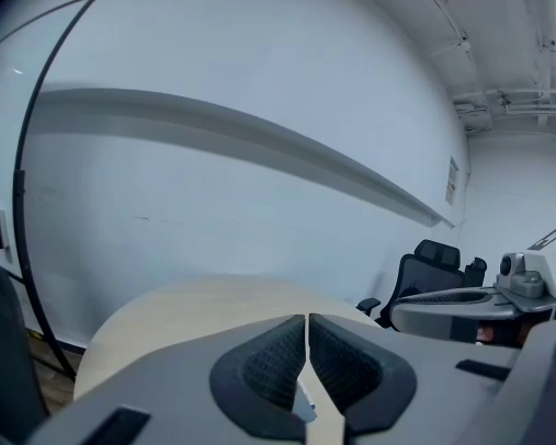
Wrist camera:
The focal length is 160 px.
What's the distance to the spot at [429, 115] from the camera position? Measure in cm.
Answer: 101.5
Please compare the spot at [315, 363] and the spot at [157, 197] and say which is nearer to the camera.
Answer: spot at [315, 363]
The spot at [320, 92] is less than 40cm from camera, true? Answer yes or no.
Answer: no
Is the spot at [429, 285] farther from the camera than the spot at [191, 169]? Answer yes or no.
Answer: yes
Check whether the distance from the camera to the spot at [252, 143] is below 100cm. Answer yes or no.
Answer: yes
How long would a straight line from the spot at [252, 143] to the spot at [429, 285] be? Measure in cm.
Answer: 151.9
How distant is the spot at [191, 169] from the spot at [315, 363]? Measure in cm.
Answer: 83.5
